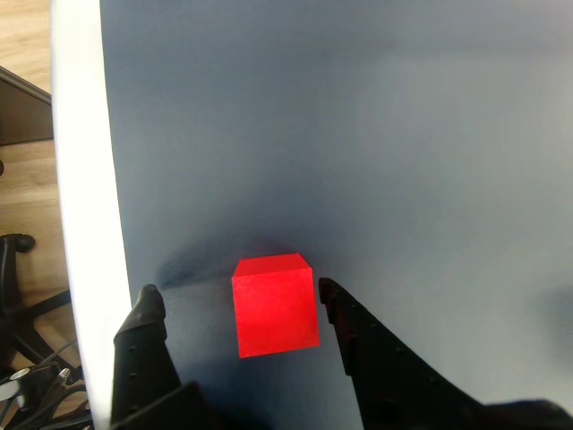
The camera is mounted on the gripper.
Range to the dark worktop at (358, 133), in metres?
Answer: 0.161 m
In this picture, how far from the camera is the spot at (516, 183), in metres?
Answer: 0.165 m
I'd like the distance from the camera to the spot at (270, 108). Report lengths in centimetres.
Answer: 15.8 cm
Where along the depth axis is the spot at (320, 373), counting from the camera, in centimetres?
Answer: 16.6 cm
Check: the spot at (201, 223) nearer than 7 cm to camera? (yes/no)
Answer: no
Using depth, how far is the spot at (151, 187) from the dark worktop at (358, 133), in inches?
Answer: 6.1 in
